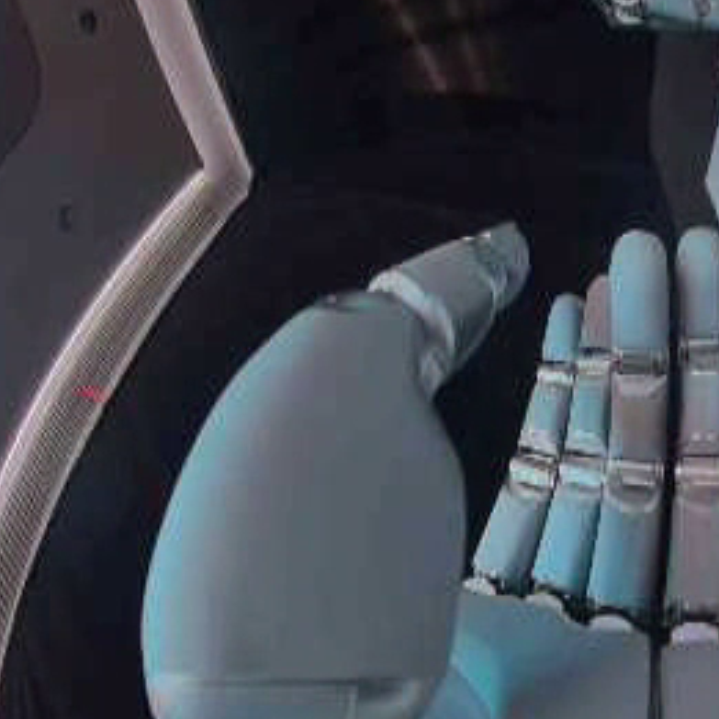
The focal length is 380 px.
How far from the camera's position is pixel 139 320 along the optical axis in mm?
1369

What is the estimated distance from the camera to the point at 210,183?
1.76 meters

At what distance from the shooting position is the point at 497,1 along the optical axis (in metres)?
0.80

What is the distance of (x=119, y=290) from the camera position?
1.36 m

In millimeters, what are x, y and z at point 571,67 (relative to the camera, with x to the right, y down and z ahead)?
(522, -637, 762)

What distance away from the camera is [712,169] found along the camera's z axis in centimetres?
26.6

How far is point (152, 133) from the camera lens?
161.5cm

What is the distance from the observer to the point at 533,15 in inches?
29.88

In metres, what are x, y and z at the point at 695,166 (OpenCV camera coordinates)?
(0.420, -0.213, 0.324)

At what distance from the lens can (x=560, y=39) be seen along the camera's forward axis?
2.446ft

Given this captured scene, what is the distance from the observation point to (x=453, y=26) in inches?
36.57

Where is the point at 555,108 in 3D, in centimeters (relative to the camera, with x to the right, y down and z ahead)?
(51.4, -57.6, 85.4)
